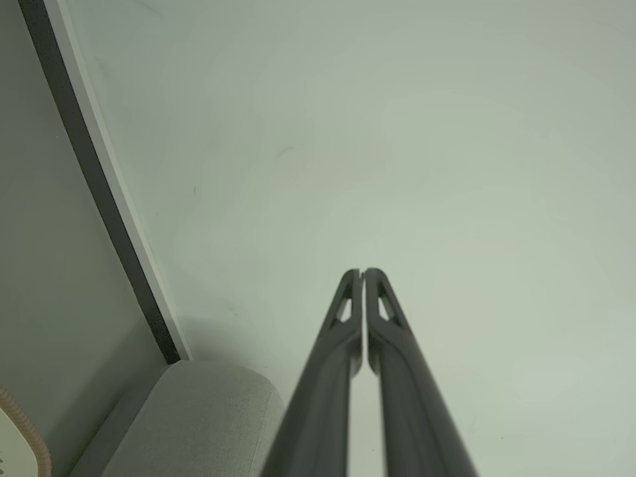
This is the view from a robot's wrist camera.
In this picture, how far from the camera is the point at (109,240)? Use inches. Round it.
The camera sees the point at (109,240) at a depth of 28 in.
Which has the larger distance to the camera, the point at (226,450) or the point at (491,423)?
For the point at (226,450) versus the point at (491,423), the deeper object is the point at (491,423).
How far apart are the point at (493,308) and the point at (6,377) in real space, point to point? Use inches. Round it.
Measured point to point, the point at (493,308) and the point at (6,377) are 33 in apart.
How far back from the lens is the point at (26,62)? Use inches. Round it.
The point at (26,62) lies at roughly 21 in from the camera.
